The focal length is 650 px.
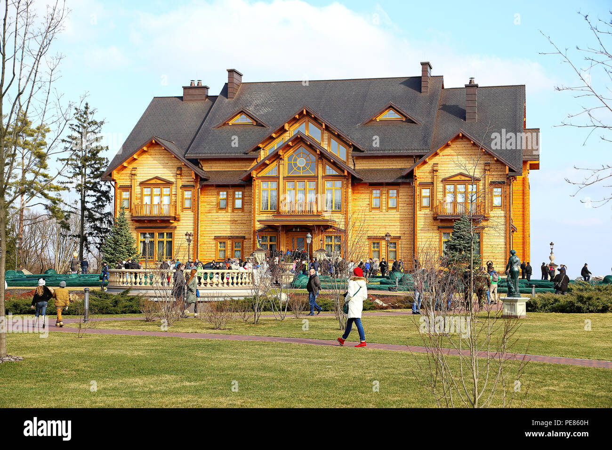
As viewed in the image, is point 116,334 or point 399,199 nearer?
point 116,334

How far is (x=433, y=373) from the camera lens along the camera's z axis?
1120 cm

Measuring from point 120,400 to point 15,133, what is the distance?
234 inches

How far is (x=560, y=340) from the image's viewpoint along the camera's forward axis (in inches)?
662

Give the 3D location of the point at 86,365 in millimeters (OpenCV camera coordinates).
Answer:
(-4261, 2717, 12703)

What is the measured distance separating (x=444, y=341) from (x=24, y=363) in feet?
30.6

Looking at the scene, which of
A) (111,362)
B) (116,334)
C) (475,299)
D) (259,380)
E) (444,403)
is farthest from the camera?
(475,299)

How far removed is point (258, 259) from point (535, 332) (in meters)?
24.3

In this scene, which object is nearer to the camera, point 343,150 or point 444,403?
point 444,403

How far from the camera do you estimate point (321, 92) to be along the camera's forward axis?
2142 inches

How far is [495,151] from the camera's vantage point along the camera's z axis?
151ft

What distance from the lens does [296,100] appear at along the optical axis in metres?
54.0

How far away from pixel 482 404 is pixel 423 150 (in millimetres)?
39294

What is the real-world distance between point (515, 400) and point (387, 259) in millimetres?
37583

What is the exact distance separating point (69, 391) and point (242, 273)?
62.0 feet

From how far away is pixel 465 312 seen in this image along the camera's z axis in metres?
8.42

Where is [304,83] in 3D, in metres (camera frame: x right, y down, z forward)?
(-0.10, -12.08, 55.72)

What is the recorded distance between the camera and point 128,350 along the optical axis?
1462 cm

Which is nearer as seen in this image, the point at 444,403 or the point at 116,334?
the point at 444,403

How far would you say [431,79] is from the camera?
174 feet

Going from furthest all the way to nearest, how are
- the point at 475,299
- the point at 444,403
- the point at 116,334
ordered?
the point at 475,299 → the point at 116,334 → the point at 444,403

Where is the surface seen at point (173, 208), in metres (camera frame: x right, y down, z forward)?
(-9.95, -1.22, 49.00)

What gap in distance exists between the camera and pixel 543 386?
1067 cm
